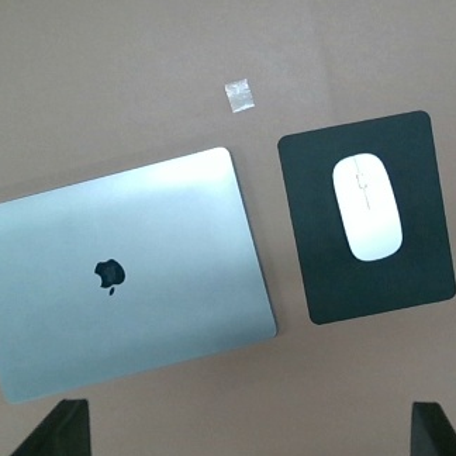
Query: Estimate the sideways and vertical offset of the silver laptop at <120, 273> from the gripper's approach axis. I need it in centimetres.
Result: left 16.3 cm, down 4.1 cm
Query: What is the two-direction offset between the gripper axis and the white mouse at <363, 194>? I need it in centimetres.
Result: right 9.2 cm, up 4.0 cm
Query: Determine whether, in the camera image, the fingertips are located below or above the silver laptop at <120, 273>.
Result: below
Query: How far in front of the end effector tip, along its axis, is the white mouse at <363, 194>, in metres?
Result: 0.418 m
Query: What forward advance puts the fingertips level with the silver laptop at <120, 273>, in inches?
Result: 15.9 in
